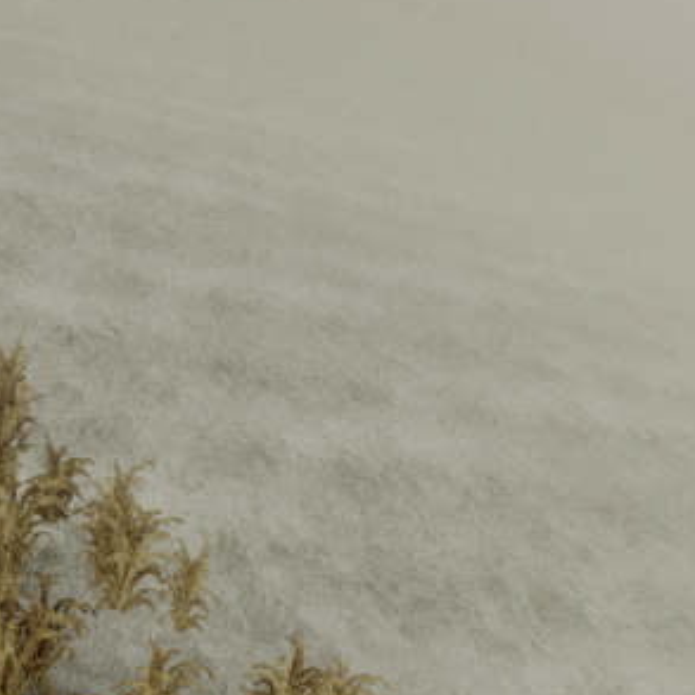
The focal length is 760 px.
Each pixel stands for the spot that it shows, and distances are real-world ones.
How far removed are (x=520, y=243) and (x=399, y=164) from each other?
19.4ft

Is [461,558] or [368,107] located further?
[368,107]

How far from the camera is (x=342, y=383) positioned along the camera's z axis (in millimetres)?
14118

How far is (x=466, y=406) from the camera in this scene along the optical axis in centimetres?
1473

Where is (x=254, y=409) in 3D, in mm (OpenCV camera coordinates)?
(-1537, 1041, 12690)

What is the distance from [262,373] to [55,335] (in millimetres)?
3508

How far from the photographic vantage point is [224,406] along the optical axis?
12504 millimetres

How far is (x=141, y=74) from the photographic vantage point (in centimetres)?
2665

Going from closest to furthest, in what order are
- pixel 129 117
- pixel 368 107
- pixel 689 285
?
pixel 129 117 < pixel 689 285 < pixel 368 107

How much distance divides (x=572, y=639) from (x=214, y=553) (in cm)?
514

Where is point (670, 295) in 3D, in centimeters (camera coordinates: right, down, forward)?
(1033, -165, 2414)

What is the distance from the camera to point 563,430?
15.1 m

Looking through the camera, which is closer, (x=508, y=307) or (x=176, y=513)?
(x=176, y=513)

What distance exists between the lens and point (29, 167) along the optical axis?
17677 millimetres

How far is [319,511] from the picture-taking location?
439 inches

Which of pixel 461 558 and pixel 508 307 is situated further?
pixel 508 307

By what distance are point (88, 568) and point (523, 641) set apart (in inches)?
227

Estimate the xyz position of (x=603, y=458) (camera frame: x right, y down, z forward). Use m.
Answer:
(5.00, 2.19, 14.67)

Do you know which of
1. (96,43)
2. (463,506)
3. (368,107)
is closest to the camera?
(463,506)

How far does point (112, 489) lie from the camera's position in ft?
28.1

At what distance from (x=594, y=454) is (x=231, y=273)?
27.3ft

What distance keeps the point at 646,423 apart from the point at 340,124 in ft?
59.0

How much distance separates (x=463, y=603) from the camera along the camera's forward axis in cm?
1048
